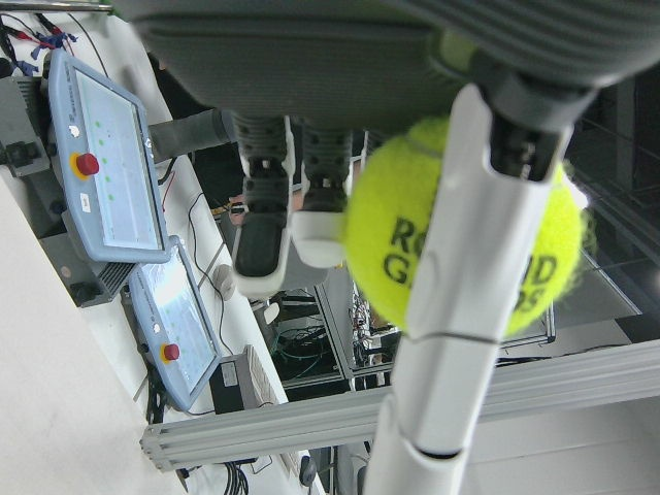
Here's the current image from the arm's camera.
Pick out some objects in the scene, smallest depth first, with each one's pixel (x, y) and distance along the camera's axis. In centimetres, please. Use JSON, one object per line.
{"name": "aluminum profile beam", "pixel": [631, 371], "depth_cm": 56.9}
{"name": "black computer mouse", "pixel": [6, 68], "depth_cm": 63.9}

